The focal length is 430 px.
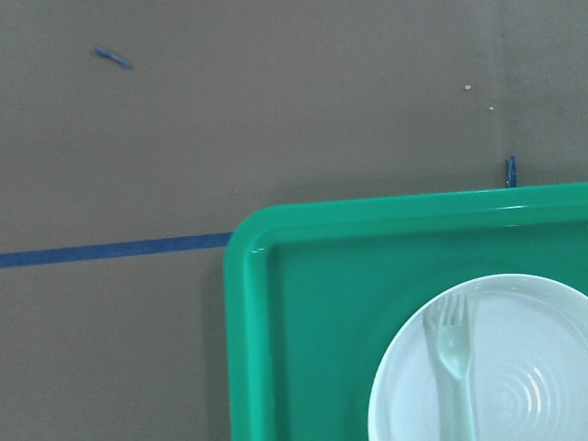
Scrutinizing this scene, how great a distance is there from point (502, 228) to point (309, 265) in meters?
0.138

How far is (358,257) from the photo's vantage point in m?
0.297

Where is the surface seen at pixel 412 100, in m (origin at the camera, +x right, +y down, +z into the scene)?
(0.083, -0.087, 0.303)

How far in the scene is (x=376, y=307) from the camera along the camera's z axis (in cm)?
29.7

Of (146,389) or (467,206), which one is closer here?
(467,206)

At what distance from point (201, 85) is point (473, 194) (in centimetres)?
19.6

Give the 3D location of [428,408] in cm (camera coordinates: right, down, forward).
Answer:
(9.2, 12.7, 29.2)

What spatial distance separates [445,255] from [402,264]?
0.030 meters

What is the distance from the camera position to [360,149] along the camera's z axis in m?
0.300

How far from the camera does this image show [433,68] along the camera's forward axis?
304 mm

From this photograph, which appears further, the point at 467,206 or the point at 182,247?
the point at 182,247

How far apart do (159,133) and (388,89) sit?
163mm

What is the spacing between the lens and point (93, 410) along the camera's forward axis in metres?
0.289

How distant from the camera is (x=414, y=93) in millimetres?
303

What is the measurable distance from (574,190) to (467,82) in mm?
103

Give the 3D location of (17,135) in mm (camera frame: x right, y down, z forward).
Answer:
(-190, -60, 292)

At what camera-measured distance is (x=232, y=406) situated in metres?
0.262

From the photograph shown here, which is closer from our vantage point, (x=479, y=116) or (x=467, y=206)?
(x=467, y=206)

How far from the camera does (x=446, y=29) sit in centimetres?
30.5

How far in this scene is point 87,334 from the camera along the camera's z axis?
0.953 feet

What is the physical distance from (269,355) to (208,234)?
9.2cm
